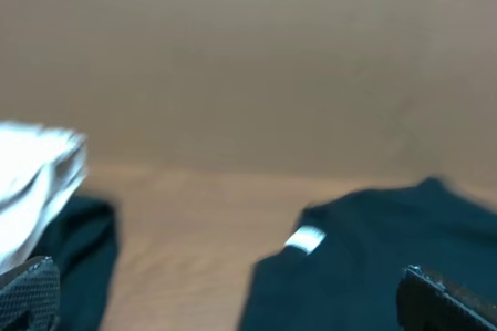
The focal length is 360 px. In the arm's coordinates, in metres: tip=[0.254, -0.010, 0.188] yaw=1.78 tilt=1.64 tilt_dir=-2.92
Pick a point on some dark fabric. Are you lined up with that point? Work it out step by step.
Dark fabric: at (320, 304)
Where the gripper would land if it went straight down: below the picture
Error right in the picture ≈ 0.116 m
Error up in the picture ≈ 0.202 m
Picture right, in the arm's axes = (cos(yaw), sin(yaw)) = (cos(1.78), sin(1.78)) = (-0.208, 0.978)
Picture up, in the arm's axes = (-sin(yaw), cos(yaw)) = (-0.978, -0.208)
Move = error right * picture right + error up * picture up = 0.116 * (-0.208, 0.978) + 0.202 * (-0.978, -0.208) = (-0.222, 0.071) m
Target = tip + move = (0.254, -0.010) + (-0.222, 0.071) = (0.032, 0.061) m
Length of the move = sqrt((-0.222)^2 + 0.071^2) = 0.233 m
Lined up (within 0.02 m)? 0.233 >= 0.02, so no
